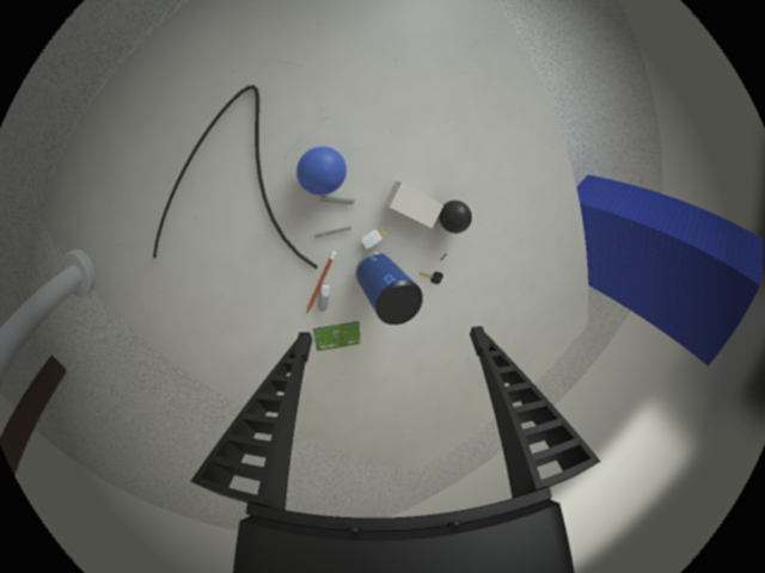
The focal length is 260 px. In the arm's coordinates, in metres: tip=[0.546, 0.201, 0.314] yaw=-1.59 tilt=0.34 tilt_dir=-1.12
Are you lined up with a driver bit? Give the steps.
Driver bit: at (332, 232)
Where the gripper would land: (331, 233)
Error right in the picture ~ 0.002 m
Error up in the picture ~ 0.001 m
Picture right, in the arm's axes = (cos(yaw), sin(yaw)) = (cos(-1.59), sin(-1.59)) = (-0.019, -1.000)
Picture up, in the arm's axes = (-sin(yaw), cos(yaw)) = (1.000, -0.019)
Move = error right * picture right + error up * picture up = 0.002 * (-0.019, -1.000) + 0.001 * (1.000, -0.019) = (0.001, -0.002) m
Goal = tip + move = (0.546, 0.201) + (0.001, -0.002) = (0.547, 0.199) m
Length of the move = sqrt(0.001**2 + (-0.002)**2) = 0.002 m
Lined up (within 0.02 m)? 0.002 < 0.02, so yes
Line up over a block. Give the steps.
Block: at (414, 203)
Where the gripper would land: (331, 233)
Error right in the picture ~ 0.124 m
Error up in the picture ~ 0.038 m
Picture right, in the arm's axes = (cos(yaw), sin(yaw)) = (cos(-1.59), sin(-1.59)) = (-0.019, -1.000)
Picture up, in the arm's axes = (-sin(yaw), cos(yaw)) = (1.000, -0.019)
Move = error right * picture right + error up * picture up = 0.124 * (-0.019, -1.000) + 0.038 * (1.000, -0.019) = (0.036, -0.125) m
Goal = tip + move = (0.546, 0.201) + (0.036, -0.125) = (0.582, 0.076) m
Length of the move = sqrt(0.036**2 + (-0.125)**2) = 0.130 m
Lined up before the move (within 0.02 m)? 0.130 >= 0.02, so no
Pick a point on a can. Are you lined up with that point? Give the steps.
Can: at (389, 289)
Where the gripper would land: (331, 233)
Error right in the picture ~ 0.049 m
Error up in the picture ~ -0.048 m
Picture right, in the arm's axes = (cos(yaw), sin(yaw)) = (cos(-1.59), sin(-1.59)) = (-0.019, -1.000)
Picture up, in the arm's axes = (-sin(yaw), cos(yaw)) = (1.000, -0.019)
Move = error right * picture right + error up * picture up = 0.049 * (-0.019, -1.000) + (-0.048) * (1.000, -0.019) = (-0.049, -0.048) m
Goal = tip + move = (0.546, 0.201) + (-0.049, -0.048) = (0.497, 0.153) m
Length of the move = sqrt((-0.049)**2 + (-0.048)**2) = 0.069 m
Lined up (within 0.02 m)? 0.069 >= 0.02, so no
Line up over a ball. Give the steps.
Ball: at (322, 171)
Where the gripper would land: (331, 233)
Error right in the picture ~ -0.013 m
Error up in the picture ~ 0.094 m
Picture right, in the arm's axes = (cos(yaw), sin(yaw)) = (cos(-1.59), sin(-1.59)) = (-0.019, -1.000)
Picture up, in the arm's axes = (-sin(yaw), cos(yaw)) = (1.000, -0.019)
Move = error right * picture right + error up * picture up = -0.013 * (-0.019, -1.000) + 0.094 * (1.000, -0.019) = (0.094, 0.011) m
Goal = tip + move = (0.546, 0.201) + (0.094, 0.011) = (0.640, 0.212) m
Length of the move = sqrt(0.094**2 + 0.011**2) = 0.095 m
Lined up before the move (within 0.02 m)? 0.095 >= 0.02, so no
